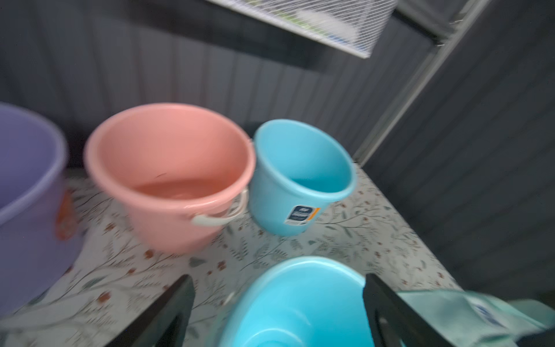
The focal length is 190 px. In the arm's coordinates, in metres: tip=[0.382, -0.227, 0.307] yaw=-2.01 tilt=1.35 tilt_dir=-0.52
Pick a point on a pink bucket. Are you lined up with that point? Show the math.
Pink bucket: at (170, 156)
Spot straight below the gripper: (236, 338)
Gap right in the image ≈ -0.157 m
Gap up in the image ≈ 0.268 m
Image right, in the arm's axes = (cos(yaw), sin(yaw)) = (cos(-2.01), sin(-2.01)) = (-0.425, -0.905)
Image up, in the arm's axes = (-sin(yaw), cos(yaw)) = (0.905, -0.425)
Move = gap right × image right + gap up × image up = -0.157 × (-0.425, -0.905) + 0.268 × (0.905, -0.425) = (0.309, 0.028) m
New position = tip + move = (0.382, -0.227) + (0.309, 0.028) = (0.691, -0.199) m
Distance to move = √(0.309² + 0.028²) = 0.310 m
Lined up (within 0.02 m)? 0.310 ≥ 0.02, so no
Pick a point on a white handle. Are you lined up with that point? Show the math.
White handle: at (201, 219)
Spot straight below the gripper: (236, 338)
Gap right in the image ≈ -0.058 m
Gap up in the image ≈ 0.107 m
Image right, in the arm's axes = (cos(yaw), sin(yaw)) = (cos(-2.01), sin(-2.01)) = (-0.425, -0.905)
Image up, in the arm's axes = (-sin(yaw), cos(yaw)) = (0.905, -0.425)
Move = gap right × image right + gap up × image up = -0.058 × (-0.425, -0.905) + 0.107 × (0.905, -0.425) = (0.121, 0.007) m
New position = tip + move = (0.382, -0.227) + (0.121, 0.007) = (0.503, -0.220) m
Distance to move = √(0.121² + 0.007²) = 0.121 m
Lined up (within 0.02 m)? 0.121 ≥ 0.02, so no
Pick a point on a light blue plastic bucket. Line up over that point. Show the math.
Light blue plastic bucket: at (305, 175)
Spot straight below the gripper: (236, 338)
Gap right in the image ≈ 0.141 m
Gap up in the image ≈ 0.337 m
Image right, in the arm's axes = (cos(yaw), sin(yaw)) = (cos(-2.01), sin(-2.01)) = (-0.425, -0.905)
Image up, in the arm's axes = (-sin(yaw), cos(yaw)) = (0.905, -0.425)
Move = gap right × image right + gap up × image up = 0.141 × (-0.425, -0.905) + 0.337 × (0.905, -0.425) = (0.245, -0.271) m
New position = tip + move = (0.382, -0.227) + (0.245, -0.271) = (0.627, -0.498) m
Distance to move = √(0.245² + (-0.271)²) = 0.365 m
Already lined up (within 0.02 m)? 0.365 ≥ 0.02, so no
